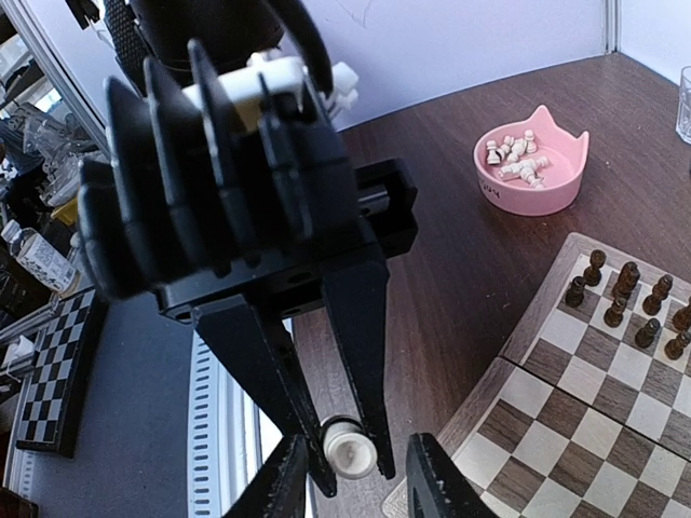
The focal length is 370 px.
How much distance lies between pixel column 150, row 433 and the pink cat-eared bowl @ column 529, row 179, point to point?
From pixel column 150, row 433 to the pink cat-eared bowl @ column 529, row 179 it is 499 mm.
hey which is further back, the pink cat-eared bowl @ column 529, row 179 or pixel column 261, row 363
Of the pink cat-eared bowl @ column 529, row 179 and pixel column 261, row 363, the one with the larger depth is the pink cat-eared bowl @ column 529, row 179.
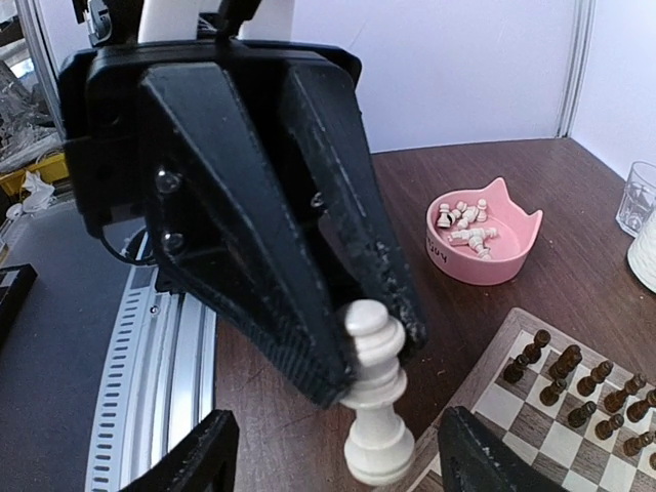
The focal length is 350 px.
How much distance lies between the pink cat-eared bowl @ column 481, row 241 and pixel column 261, row 347, point to point?
From the pink cat-eared bowl @ column 481, row 241 to pixel column 261, row 347 it is 345 mm.
hey which is further back, the pink cat-eared bowl @ column 481, row 241 or pixel column 261, row 347
Of the pink cat-eared bowl @ column 481, row 241 and pixel column 261, row 347, the one with the larger depth is the pink cat-eared bowl @ column 481, row 241.
